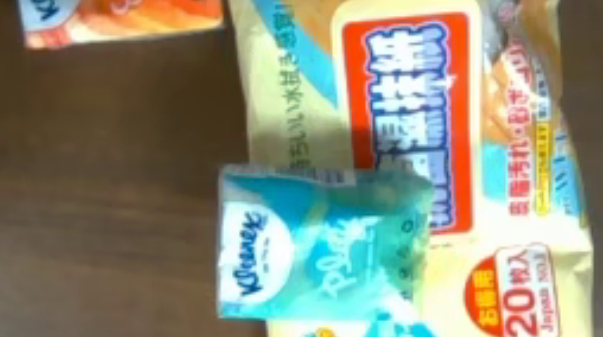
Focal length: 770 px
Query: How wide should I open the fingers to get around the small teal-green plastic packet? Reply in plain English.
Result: The breadth of the small teal-green plastic packet is about 2.9 inches.
